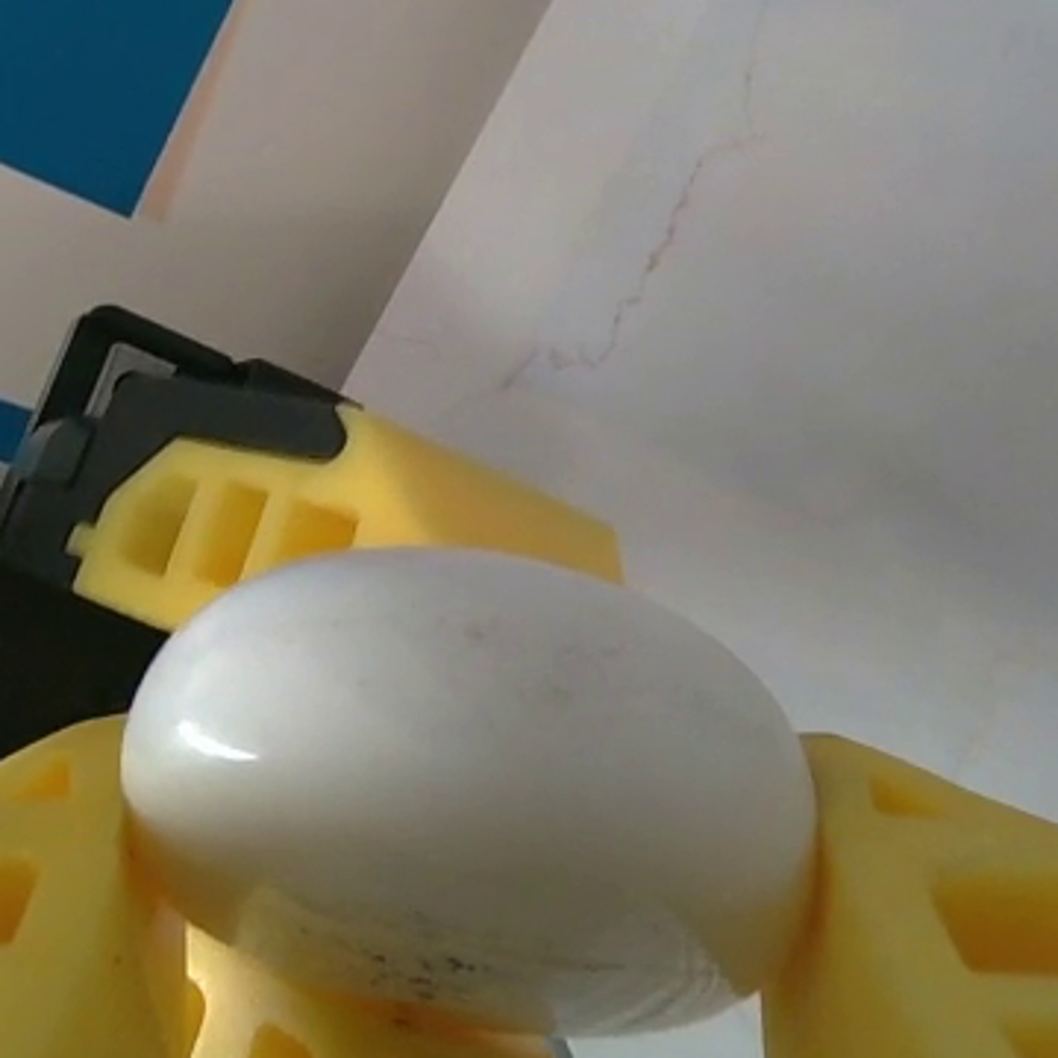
how big is the closed white case @ column 468, row 780 lengthwise
(A) 91 millimeters (B) 45 millimeters

(B) 45 millimeters

Find the true width of the closed white case @ column 468, row 780.
(A) 17 millimeters (B) 30 millimeters

(B) 30 millimeters

